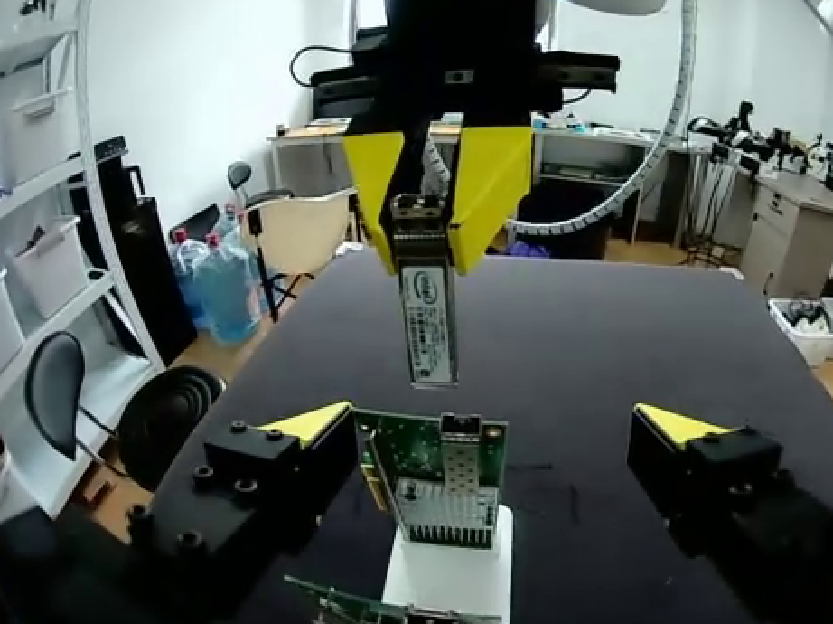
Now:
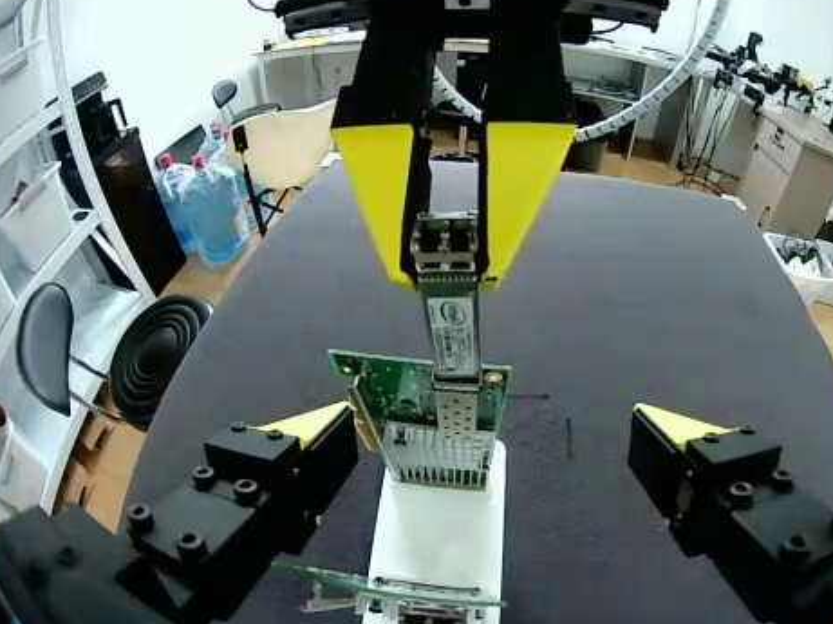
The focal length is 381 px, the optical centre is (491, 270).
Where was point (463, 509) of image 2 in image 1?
[470, 564]
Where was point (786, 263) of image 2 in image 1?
[793, 325]
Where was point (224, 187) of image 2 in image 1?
[237, 268]
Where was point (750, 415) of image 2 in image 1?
hidden
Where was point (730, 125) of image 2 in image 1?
[729, 198]
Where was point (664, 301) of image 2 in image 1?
[664, 373]
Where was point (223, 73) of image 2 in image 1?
[238, 154]
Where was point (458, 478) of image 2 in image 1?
[465, 536]
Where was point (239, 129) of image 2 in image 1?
[253, 212]
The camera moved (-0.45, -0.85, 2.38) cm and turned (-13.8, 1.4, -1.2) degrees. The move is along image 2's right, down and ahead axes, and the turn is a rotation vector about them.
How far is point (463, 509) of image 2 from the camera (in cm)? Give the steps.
Match in image 1: (470, 564)
Lens distortion: too large to triangulate
Depth by eye: about 19.8 cm
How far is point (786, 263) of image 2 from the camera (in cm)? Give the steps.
Match in image 1: (793, 325)
Lens distortion: too large to triangulate
Depth by eye: about 137.9 cm
